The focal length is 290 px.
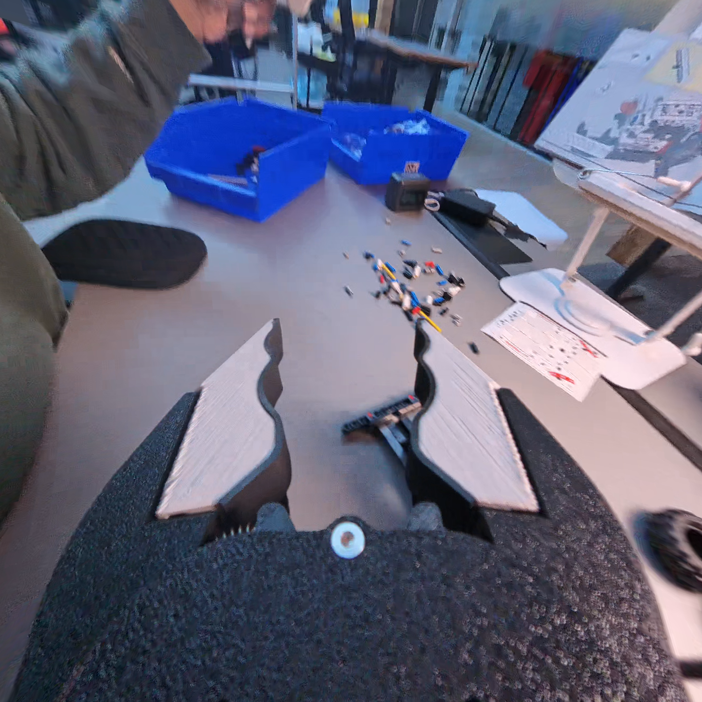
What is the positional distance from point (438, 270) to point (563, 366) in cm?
22.1

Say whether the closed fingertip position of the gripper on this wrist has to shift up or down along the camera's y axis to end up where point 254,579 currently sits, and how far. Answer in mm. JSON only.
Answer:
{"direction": "down", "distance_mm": 51}

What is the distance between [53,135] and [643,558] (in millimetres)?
669

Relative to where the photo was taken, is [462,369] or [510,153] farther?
[510,153]

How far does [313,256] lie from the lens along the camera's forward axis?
456 mm

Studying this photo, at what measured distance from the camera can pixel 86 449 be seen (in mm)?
235

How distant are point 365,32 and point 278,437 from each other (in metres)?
4.896

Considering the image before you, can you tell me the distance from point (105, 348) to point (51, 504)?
14.8 cm

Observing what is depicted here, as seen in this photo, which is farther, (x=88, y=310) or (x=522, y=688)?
(x=88, y=310)

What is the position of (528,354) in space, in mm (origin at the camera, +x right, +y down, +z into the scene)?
(224, 4, 373)

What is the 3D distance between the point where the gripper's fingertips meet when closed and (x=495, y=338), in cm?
29.8

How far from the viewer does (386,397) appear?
0.305 metres

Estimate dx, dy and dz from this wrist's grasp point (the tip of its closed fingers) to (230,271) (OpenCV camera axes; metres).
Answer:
(-0.165, -0.095, 0.253)

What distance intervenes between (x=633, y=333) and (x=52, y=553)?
0.656m

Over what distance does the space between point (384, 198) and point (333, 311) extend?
387mm

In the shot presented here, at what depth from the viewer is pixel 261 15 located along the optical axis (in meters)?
0.329

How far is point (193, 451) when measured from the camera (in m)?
0.072

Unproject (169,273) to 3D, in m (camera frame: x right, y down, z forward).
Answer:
(-0.223, -0.095, 0.361)

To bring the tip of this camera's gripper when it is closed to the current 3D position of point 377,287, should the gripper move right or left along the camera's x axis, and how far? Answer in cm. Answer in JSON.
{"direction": "right", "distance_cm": 3.8}

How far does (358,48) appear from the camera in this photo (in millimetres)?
2793

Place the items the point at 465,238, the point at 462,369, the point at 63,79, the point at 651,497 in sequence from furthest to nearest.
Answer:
the point at 465,238 → the point at 63,79 → the point at 651,497 → the point at 462,369

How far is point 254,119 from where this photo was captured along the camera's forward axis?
0.640 m

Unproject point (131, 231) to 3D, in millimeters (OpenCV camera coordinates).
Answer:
(-296, -161, 397)

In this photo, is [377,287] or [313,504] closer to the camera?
[313,504]

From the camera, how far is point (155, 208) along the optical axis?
0.482m

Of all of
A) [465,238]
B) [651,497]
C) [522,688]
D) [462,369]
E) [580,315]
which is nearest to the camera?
[522,688]

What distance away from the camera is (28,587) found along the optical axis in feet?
0.589
